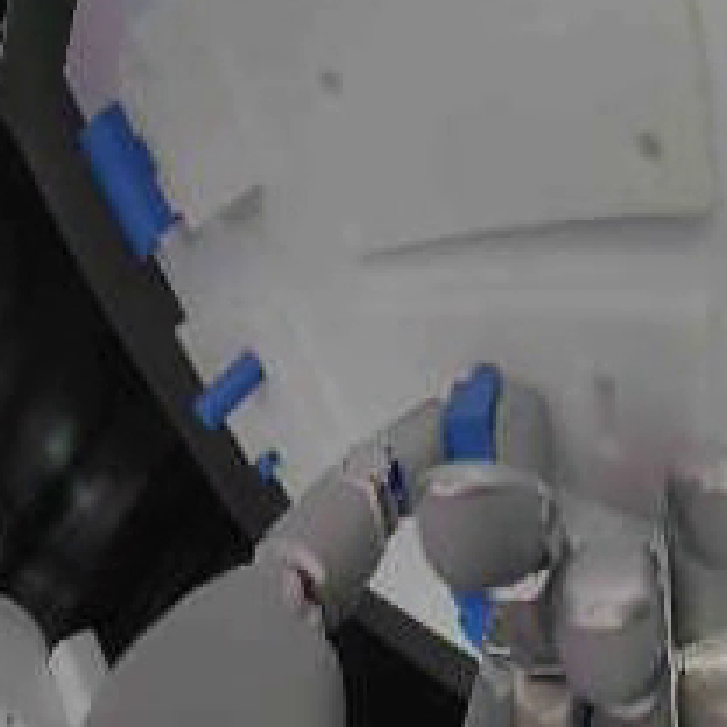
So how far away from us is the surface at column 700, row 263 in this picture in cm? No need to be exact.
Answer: 8 centimeters.
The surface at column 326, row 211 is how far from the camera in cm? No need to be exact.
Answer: 16 centimeters.
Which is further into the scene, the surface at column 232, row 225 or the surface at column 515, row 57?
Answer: The surface at column 232, row 225.
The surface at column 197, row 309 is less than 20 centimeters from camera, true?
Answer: No.
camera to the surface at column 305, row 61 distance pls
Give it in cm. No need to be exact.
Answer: 13 centimeters.
